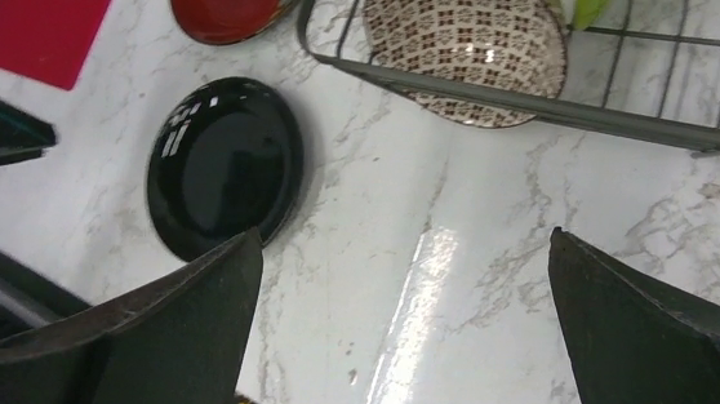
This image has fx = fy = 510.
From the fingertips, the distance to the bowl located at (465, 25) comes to 207 mm.
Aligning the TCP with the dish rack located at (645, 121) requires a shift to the right.
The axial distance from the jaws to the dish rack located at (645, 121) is 69 mm.
